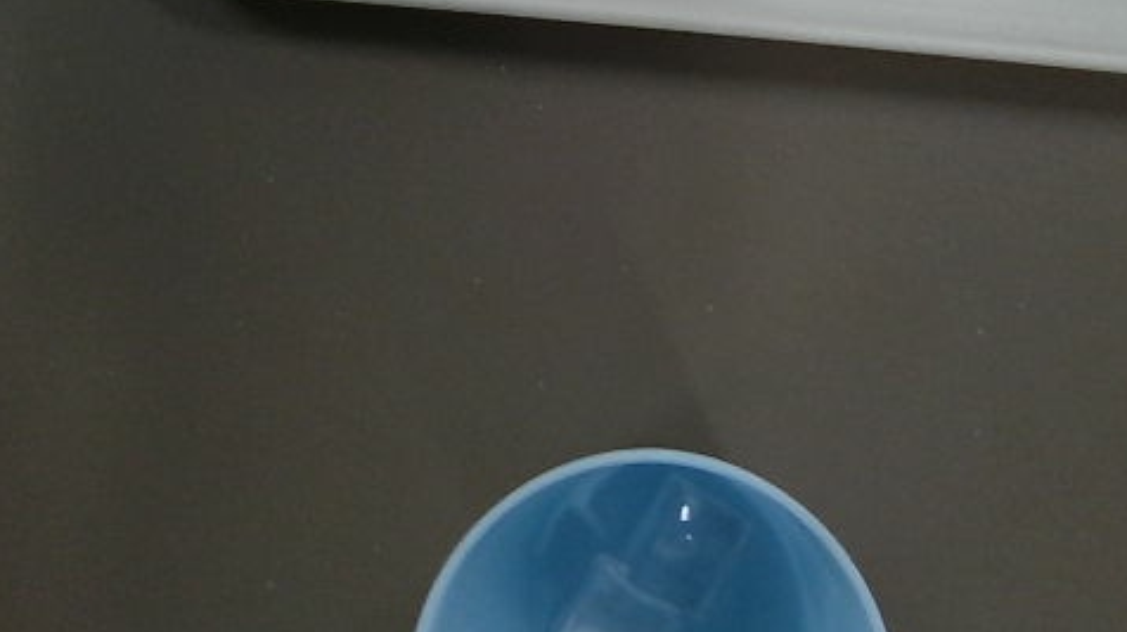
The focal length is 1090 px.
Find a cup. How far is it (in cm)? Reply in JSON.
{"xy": [510, 588], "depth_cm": 22.4}
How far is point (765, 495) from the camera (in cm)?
18.0
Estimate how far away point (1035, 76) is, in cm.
26.4
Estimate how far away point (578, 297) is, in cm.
26.4
